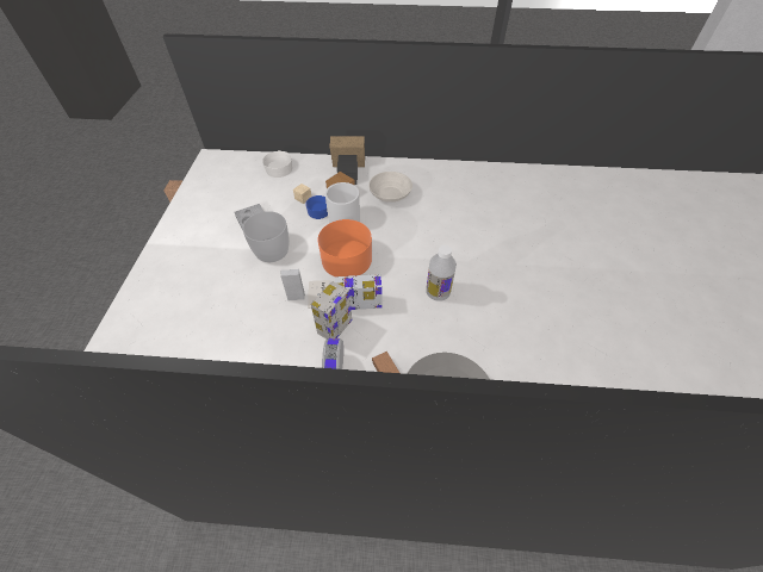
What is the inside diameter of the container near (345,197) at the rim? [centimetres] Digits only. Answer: 8.3
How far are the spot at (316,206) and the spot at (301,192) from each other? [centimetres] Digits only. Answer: 6.1
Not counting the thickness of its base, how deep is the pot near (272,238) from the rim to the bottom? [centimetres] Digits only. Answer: 8.7
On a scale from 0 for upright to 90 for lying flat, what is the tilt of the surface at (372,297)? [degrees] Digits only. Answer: 0
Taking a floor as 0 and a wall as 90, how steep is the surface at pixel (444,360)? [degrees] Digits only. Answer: 32
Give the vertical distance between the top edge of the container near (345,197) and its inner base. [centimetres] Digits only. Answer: 10.3
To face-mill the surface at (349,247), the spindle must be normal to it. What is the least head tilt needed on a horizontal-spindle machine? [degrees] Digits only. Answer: 89
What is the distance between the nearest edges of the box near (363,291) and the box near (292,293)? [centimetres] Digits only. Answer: 8.2
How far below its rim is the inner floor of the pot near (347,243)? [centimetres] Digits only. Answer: 7.6
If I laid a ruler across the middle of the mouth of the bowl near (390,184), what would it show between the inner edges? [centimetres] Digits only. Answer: 12.7
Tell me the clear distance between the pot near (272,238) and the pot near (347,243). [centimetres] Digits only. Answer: 8.6
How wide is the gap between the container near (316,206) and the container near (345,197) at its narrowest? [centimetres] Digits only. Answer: 1.2
